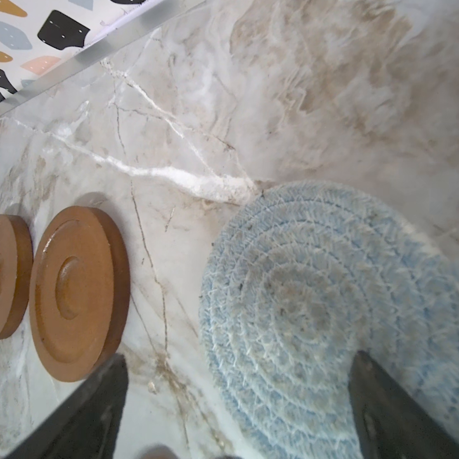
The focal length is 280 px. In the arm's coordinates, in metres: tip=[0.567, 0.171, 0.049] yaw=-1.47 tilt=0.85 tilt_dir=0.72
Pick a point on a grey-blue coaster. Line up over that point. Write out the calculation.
Grey-blue coaster: at (319, 306)
Going straight down, the gripper lands at: (269, 352)
Offset right in the picture ~ 0.022 m
Offset up in the picture ~ 0.018 m
Picture right, in the arm's axes = (cos(yaw), sin(yaw)) = (cos(-1.47), sin(-1.47)) = (0.101, -0.995)
Picture up, in the arm's axes = (-sin(yaw), cos(yaw)) = (0.995, 0.101)
Move = offset right * picture right + offset up * picture up = 0.022 * (0.101, -0.995) + 0.018 * (0.995, 0.101) = (0.020, -0.020) m
Target = tip + move = (0.567, 0.171) + (0.020, -0.020) = (0.587, 0.151) m
Length of the move = sqrt(0.020**2 + (-0.020)**2) = 0.028 m
Lined up to begin with (within 0.02 m)? 0.028 >= 0.02, so no
